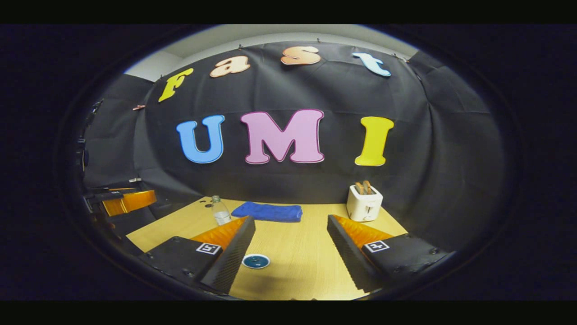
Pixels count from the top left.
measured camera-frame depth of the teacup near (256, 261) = 38.2 centimetres.
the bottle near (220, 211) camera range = 48.2 centimetres.
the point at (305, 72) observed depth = 55.4 centimetres.
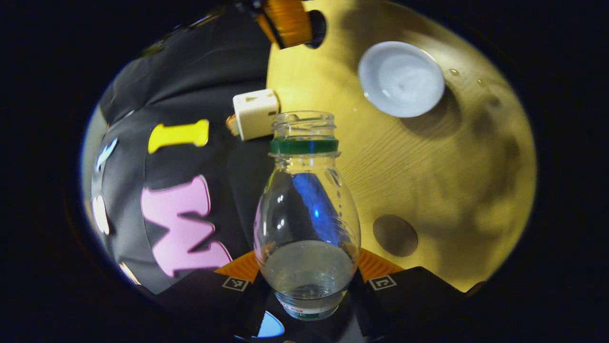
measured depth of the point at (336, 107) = 22.0 centimetres.
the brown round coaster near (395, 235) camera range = 18.1 centimetres.
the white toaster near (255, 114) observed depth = 44.7 centimetres.
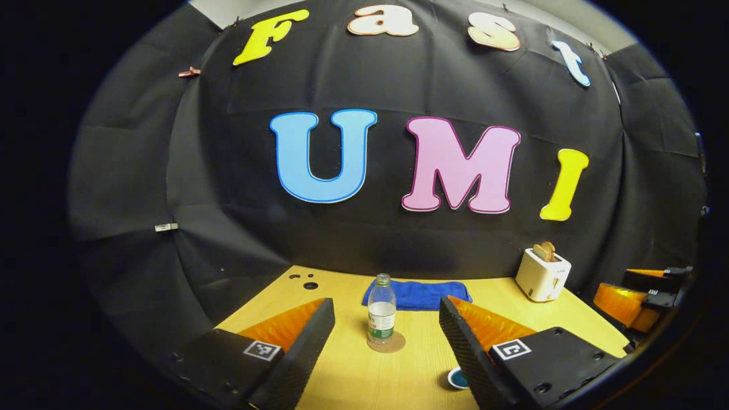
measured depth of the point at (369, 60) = 52.2 centimetres.
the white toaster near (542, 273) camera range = 49.2 centimetres.
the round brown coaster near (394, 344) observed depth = 42.5 centimetres.
